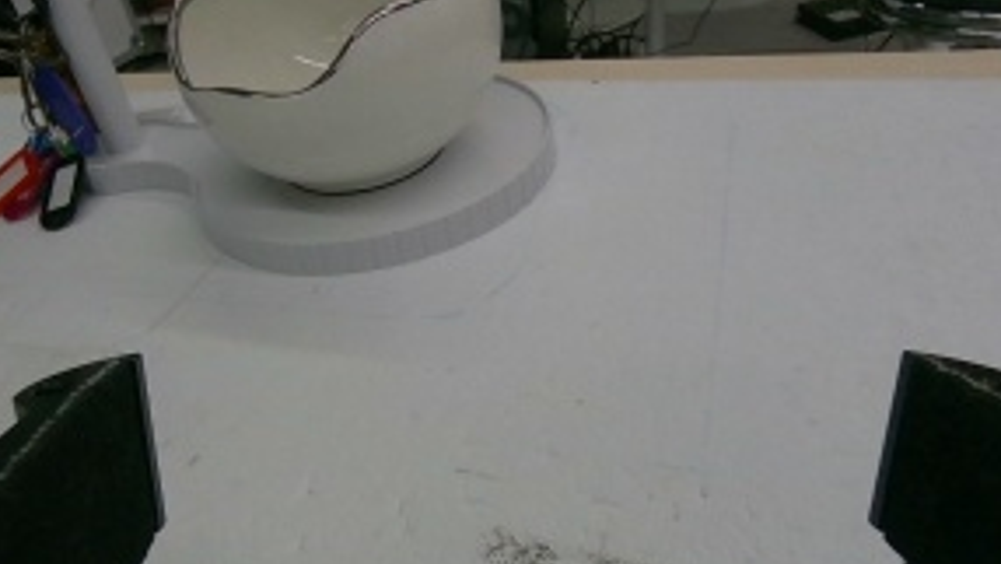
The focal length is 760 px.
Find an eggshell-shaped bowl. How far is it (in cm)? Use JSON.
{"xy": [393, 50], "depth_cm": 26.2}
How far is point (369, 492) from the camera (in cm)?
21.7
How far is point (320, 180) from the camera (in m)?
0.30
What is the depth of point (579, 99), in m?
0.39
